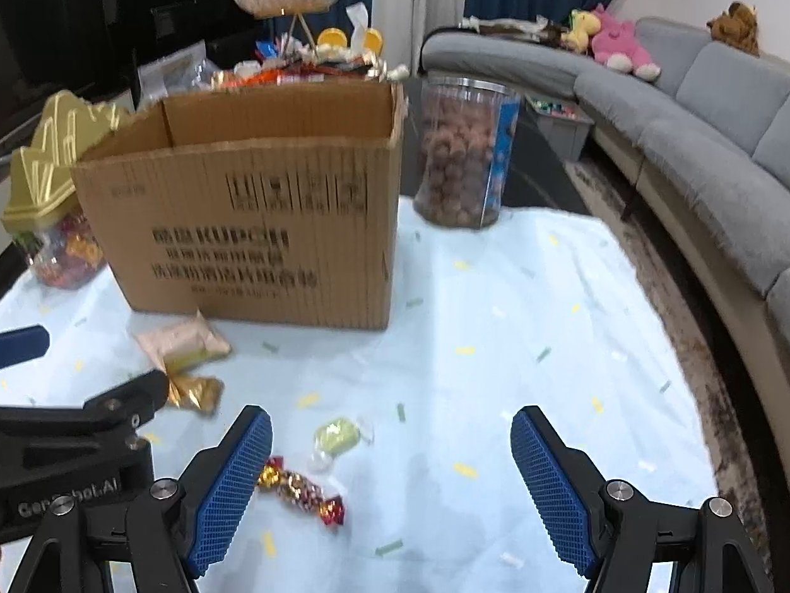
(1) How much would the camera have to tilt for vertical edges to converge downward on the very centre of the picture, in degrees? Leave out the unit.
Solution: 46
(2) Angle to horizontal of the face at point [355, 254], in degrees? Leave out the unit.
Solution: 90
